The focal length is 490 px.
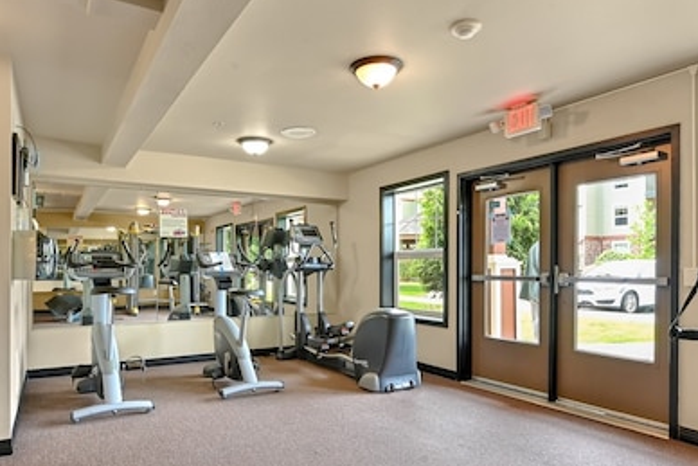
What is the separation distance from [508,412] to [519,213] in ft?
5.91

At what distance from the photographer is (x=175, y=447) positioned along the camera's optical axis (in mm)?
2994

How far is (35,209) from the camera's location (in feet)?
17.3

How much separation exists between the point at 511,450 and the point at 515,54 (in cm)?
244

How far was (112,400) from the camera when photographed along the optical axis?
3.66 metres

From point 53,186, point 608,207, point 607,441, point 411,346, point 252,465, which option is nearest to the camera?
point 252,465

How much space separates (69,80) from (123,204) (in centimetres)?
403

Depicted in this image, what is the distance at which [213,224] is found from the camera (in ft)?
23.6

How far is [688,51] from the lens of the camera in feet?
10.2

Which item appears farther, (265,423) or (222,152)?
(222,152)

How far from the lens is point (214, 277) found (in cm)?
496

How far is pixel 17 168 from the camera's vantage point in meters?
3.16

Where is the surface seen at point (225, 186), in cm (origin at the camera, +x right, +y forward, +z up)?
(-145, 566, 53)

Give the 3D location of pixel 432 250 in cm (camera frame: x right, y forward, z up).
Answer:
(92, 550, -21)

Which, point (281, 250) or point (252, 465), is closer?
point (252, 465)

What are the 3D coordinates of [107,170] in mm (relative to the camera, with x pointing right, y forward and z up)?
(-2509, 4970, 642)

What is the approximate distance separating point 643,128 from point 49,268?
5.05 meters

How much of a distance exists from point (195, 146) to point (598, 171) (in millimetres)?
3769

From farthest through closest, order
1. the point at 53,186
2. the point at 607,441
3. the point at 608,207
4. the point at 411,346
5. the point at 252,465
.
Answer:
1. the point at 53,186
2. the point at 411,346
3. the point at 608,207
4. the point at 607,441
5. the point at 252,465

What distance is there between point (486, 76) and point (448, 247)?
218cm

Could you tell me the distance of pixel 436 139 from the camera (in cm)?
507

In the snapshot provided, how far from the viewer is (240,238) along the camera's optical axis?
699 centimetres

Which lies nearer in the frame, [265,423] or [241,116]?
[265,423]
